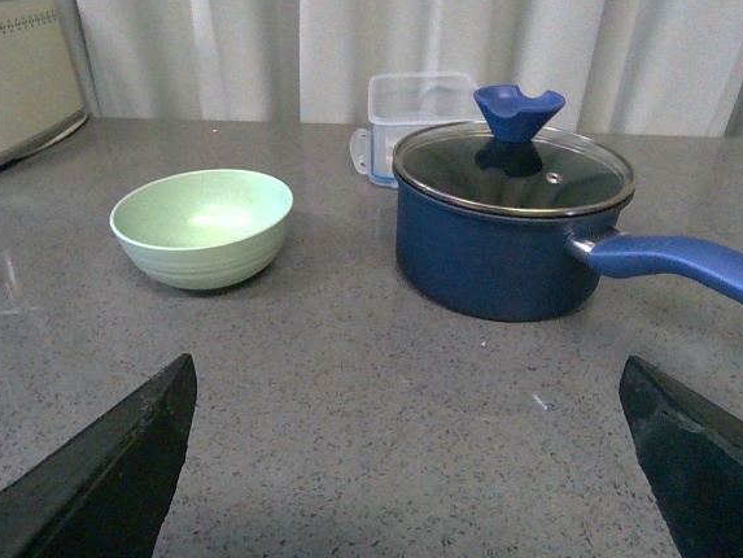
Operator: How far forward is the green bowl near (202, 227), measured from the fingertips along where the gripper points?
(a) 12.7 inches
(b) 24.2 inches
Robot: (a) 12.7 inches
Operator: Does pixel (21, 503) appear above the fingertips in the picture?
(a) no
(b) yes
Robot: (a) no
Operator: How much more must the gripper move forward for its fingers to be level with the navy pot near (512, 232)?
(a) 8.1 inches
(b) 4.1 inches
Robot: (a) 8.1 inches
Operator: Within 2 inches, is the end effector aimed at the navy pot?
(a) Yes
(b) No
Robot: (b) No
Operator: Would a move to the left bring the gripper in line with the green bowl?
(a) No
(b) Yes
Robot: (b) Yes
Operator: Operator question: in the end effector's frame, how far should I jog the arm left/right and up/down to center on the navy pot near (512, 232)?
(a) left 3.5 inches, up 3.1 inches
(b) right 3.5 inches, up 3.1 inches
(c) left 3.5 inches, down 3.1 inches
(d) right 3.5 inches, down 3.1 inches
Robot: (d) right 3.5 inches, down 3.1 inches
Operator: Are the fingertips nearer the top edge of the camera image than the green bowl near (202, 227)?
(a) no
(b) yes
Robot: (a) no
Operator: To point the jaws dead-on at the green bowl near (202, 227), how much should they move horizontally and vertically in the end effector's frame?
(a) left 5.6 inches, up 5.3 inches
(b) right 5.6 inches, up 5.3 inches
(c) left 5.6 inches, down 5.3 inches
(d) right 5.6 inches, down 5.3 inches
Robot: (c) left 5.6 inches, down 5.3 inches
